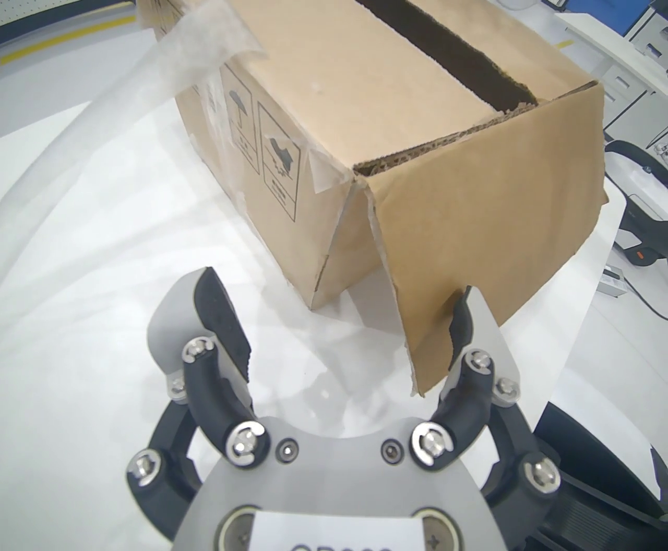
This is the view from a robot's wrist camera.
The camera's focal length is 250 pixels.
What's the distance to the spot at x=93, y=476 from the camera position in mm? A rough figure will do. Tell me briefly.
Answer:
About 155 mm.
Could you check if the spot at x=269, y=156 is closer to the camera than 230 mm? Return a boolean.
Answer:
true
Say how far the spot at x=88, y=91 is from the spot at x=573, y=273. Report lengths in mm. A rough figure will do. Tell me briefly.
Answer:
Roughly 1826 mm.
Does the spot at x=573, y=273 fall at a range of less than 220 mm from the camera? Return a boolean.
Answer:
false
